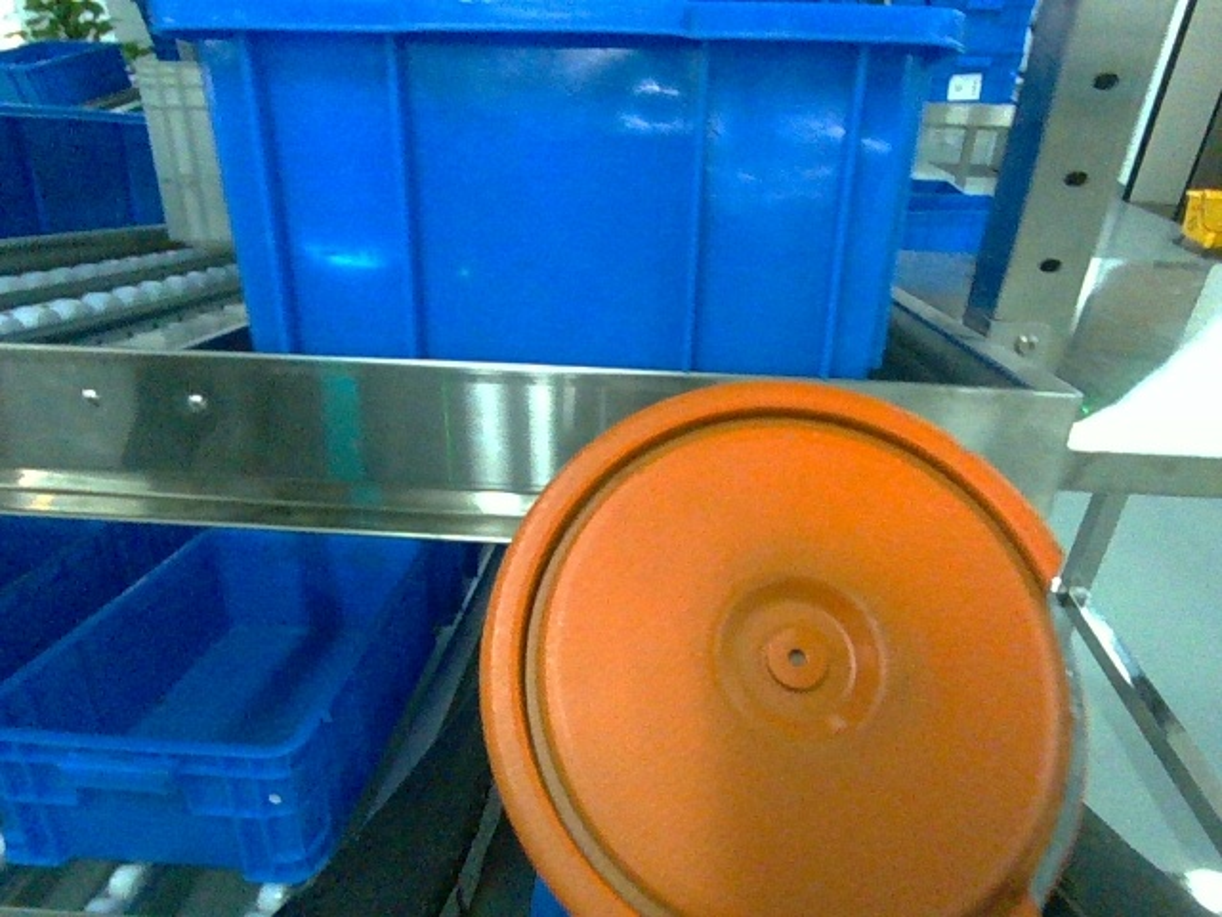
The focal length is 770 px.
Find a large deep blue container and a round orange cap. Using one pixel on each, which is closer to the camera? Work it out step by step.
Large deep blue container: pixel (554, 191), depth ≈ 34.6 cm
Round orange cap: pixel (783, 660), depth ≈ 6.6 cm
Depths: 6.6 < 34.6
Closer: round orange cap
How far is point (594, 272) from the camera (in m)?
0.359
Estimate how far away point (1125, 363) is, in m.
0.769
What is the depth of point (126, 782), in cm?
67.1
